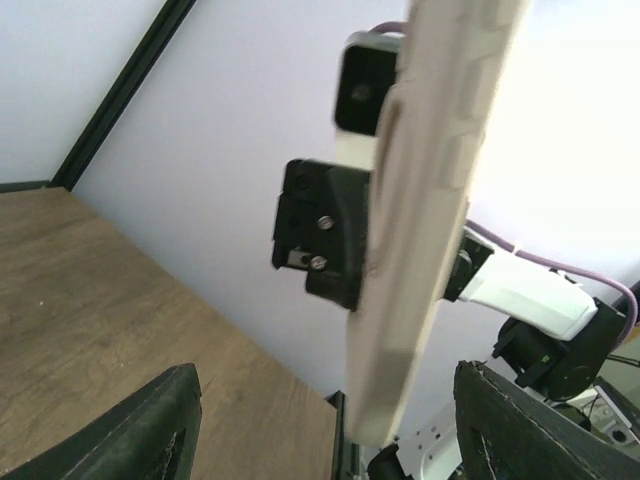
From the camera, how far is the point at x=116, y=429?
Roughly 6.1cm.
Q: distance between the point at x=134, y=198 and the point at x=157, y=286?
Roughly 21.3cm.
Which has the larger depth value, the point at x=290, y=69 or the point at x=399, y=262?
The point at x=290, y=69.
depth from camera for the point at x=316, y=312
Roughly 82.4cm.
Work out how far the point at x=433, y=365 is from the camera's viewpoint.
Roughly 82.9cm.
